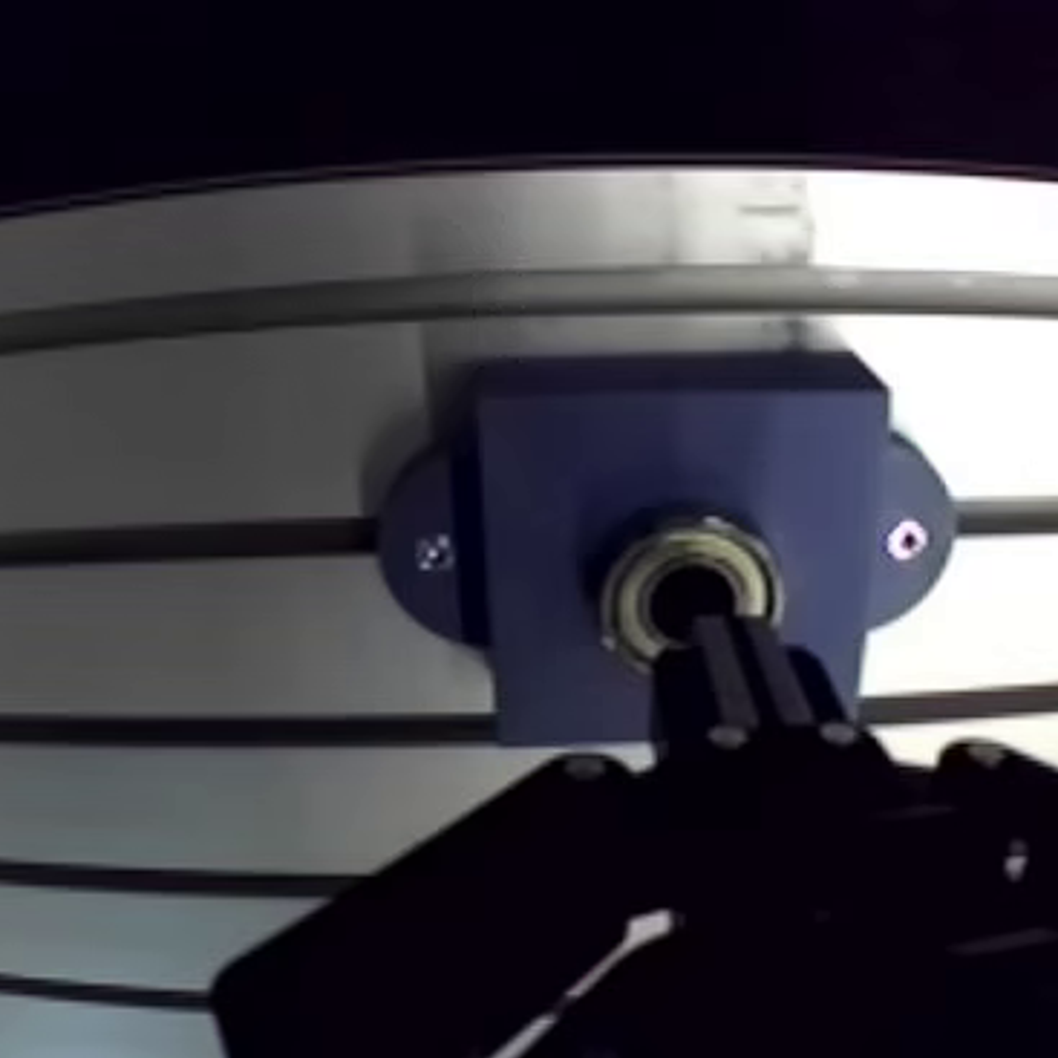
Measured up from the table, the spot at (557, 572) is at 2.4 centimeters.
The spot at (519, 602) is 2.5 centimeters above the table.
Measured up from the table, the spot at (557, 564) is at 2.4 centimeters.
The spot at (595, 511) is 2.4 centimeters above the table.
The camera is 20.7 centimeters above the table.
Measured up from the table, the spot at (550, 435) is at 2.3 centimeters.
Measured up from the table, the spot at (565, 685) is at 2.5 centimeters.
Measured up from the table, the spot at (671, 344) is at 0.0 centimeters.
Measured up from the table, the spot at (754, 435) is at 2.4 centimeters.
